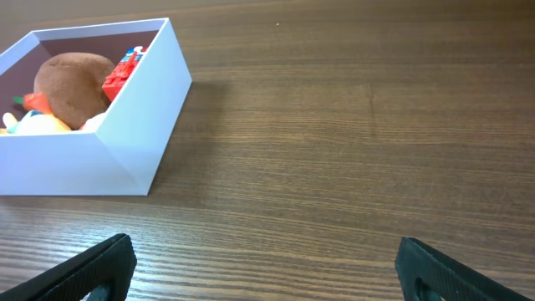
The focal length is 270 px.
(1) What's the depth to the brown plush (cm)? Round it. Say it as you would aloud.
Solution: Twenty-eight centimetres
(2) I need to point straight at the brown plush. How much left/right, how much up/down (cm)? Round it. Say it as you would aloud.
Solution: Left: twenty centimetres / up: two centimetres
